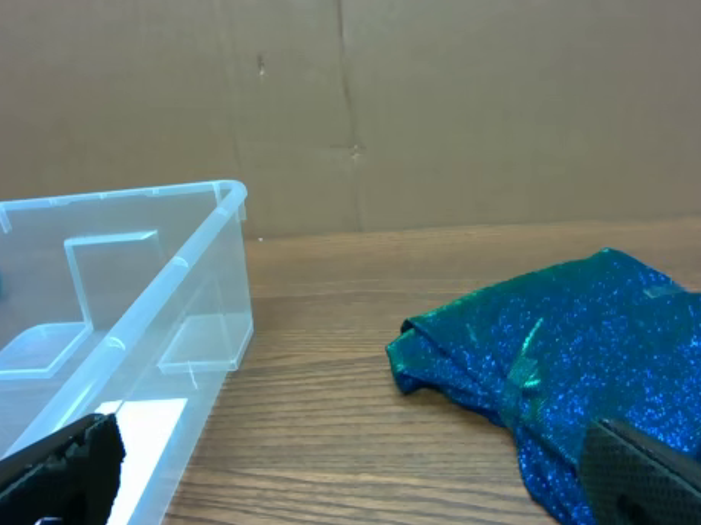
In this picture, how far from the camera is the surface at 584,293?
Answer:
0.385 metres.
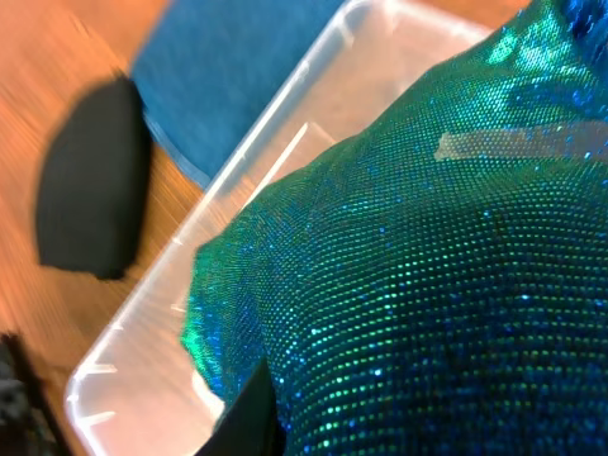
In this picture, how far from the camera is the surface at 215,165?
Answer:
0.433 metres.
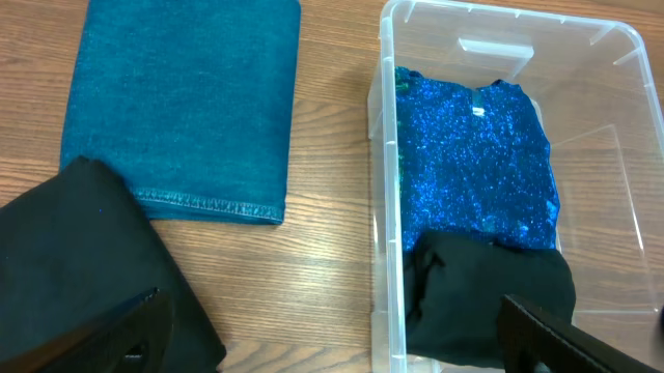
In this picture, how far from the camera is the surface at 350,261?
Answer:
0.380 metres.
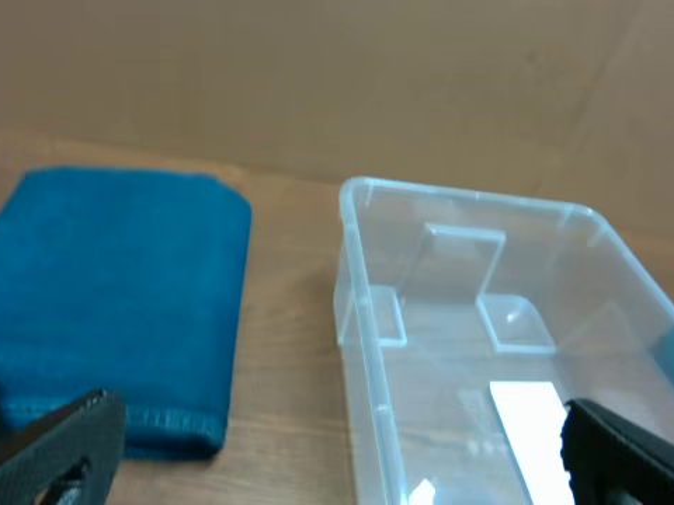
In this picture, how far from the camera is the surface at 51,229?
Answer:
0.415 metres.
